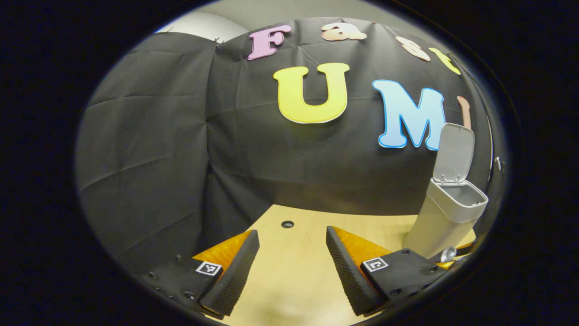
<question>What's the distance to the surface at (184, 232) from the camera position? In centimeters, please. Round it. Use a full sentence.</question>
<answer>The surface at (184, 232) is at a depth of 60 cm.</answer>
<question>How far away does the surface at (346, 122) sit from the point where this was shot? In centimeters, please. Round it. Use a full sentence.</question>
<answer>Measured from the camera, the surface at (346, 122) is 54 cm away.</answer>
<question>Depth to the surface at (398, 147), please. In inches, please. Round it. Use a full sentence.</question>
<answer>Relative to the camera, the surface at (398, 147) sits at a depth of 18 in.</answer>
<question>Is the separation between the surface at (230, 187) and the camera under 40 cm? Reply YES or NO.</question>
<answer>NO</answer>
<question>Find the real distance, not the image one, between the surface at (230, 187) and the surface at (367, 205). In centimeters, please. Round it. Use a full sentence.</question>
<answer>The vector from the surface at (230, 187) to the surface at (367, 205) has a length of 77 cm.</answer>
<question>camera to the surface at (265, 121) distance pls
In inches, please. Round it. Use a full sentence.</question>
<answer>In this image, the depth of the surface at (265, 121) is roughly 26 in.</answer>
